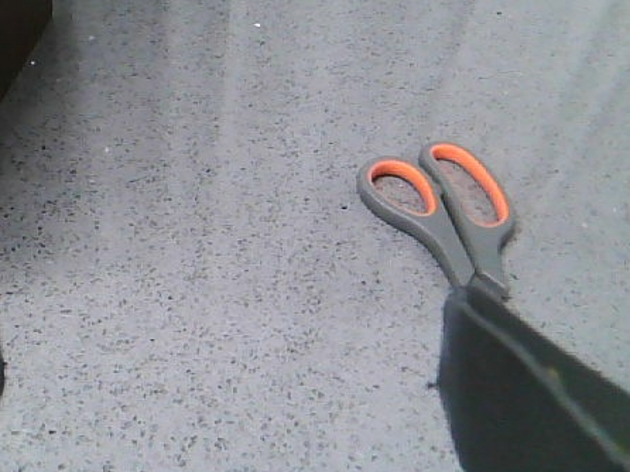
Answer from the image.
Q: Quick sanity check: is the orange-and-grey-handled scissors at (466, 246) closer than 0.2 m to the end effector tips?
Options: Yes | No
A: No
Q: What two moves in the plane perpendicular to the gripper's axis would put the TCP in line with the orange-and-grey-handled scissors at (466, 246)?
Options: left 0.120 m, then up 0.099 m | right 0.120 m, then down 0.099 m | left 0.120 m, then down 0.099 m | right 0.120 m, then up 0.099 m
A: right 0.120 m, then down 0.099 m
